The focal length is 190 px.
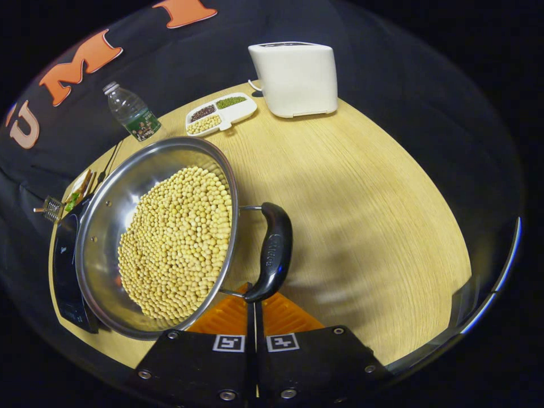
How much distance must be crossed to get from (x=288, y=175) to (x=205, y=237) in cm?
11.9

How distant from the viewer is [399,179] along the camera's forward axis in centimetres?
18.4

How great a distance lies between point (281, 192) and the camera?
20.0 centimetres

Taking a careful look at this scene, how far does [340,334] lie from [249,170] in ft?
0.680

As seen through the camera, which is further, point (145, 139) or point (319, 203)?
point (145, 139)

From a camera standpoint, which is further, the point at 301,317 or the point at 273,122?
the point at 273,122

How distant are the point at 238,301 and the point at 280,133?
24.1cm

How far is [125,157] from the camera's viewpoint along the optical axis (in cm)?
34.1

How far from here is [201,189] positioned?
0.205 m

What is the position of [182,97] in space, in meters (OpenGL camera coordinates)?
(-0.264, 0.399, -0.458)

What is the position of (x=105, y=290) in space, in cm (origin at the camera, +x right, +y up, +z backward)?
(-21.1, -12.4, -14.1)

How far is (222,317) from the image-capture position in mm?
86

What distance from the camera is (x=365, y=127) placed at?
23.8 cm

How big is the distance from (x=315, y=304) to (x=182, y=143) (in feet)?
0.786

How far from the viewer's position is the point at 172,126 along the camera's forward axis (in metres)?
0.351

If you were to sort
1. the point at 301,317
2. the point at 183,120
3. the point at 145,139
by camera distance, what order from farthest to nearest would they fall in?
the point at 183,120 > the point at 145,139 > the point at 301,317

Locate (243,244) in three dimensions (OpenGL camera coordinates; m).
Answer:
(-0.027, -0.044, -0.176)

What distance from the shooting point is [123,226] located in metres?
0.212

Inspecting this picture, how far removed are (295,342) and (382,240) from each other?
0.140m

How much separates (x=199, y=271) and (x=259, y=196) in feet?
0.356

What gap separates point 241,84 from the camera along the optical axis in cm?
41.4

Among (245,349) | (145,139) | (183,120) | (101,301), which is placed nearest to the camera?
(245,349)

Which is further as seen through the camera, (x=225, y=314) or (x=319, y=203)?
(x=319, y=203)
